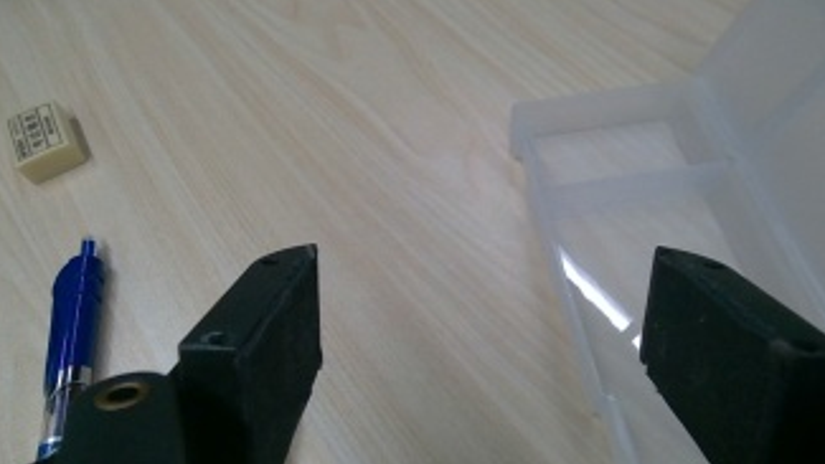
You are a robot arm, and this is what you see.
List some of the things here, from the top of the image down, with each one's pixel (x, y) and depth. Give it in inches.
- beige eraser: [44, 140]; 8.9 in
- blue pen: [77, 287]; 7.6 in

